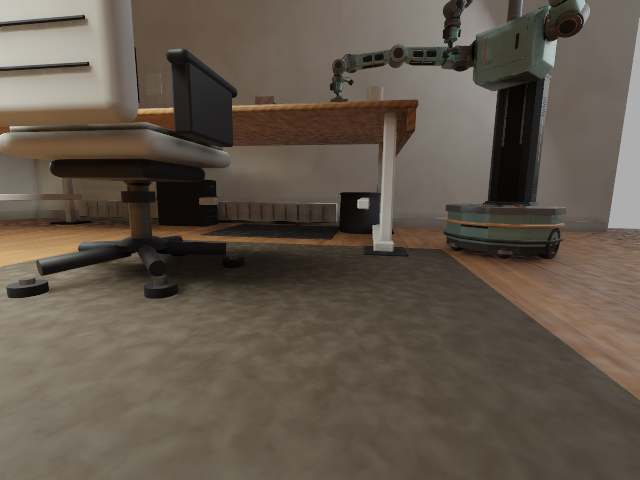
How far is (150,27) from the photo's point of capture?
3056 millimetres

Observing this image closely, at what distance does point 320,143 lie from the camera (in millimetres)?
2487

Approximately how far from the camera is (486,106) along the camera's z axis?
106.28 inches

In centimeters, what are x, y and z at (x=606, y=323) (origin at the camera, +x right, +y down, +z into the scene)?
(70.5, 20.6, 76.2)

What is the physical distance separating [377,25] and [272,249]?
92.79 inches

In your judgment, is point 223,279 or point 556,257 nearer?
point 223,279

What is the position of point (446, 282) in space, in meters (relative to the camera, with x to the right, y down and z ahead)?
(0.438, 0.147, 1.070)

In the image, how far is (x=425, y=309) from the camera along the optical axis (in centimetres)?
81.8

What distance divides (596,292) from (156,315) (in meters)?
1.323

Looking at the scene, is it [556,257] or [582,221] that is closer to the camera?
[556,257]

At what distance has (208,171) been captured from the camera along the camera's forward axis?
3.181m

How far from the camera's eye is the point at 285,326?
0.705 meters

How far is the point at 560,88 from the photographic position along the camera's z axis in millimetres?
2594

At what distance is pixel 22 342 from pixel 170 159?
592mm

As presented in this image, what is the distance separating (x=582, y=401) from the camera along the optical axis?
1.503 feet

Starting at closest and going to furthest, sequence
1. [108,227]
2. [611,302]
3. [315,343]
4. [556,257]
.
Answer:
[315,343], [611,302], [556,257], [108,227]

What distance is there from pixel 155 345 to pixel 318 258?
898mm

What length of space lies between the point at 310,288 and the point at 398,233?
162.0 centimetres

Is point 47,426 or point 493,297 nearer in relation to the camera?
point 47,426

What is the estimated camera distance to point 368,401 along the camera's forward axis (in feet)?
1.487

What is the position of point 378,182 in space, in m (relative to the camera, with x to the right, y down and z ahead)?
(0.458, -0.450, 2.423)

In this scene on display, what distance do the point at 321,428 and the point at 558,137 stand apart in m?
3.237

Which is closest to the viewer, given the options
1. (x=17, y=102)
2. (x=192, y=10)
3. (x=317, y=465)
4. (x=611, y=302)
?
(x=317, y=465)
